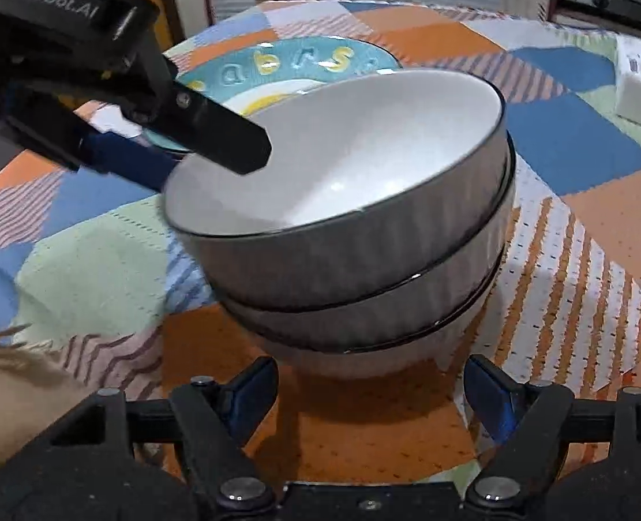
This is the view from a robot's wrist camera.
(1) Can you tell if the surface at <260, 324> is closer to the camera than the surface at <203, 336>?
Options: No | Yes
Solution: Yes
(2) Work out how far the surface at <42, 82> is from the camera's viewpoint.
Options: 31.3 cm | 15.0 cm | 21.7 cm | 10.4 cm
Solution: 10.4 cm
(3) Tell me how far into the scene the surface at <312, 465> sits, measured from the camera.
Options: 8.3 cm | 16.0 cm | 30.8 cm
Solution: 16.0 cm
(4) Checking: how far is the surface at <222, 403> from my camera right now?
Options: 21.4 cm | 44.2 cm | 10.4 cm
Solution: 10.4 cm
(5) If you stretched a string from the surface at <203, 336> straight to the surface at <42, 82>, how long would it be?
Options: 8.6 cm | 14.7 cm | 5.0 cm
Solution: 14.7 cm
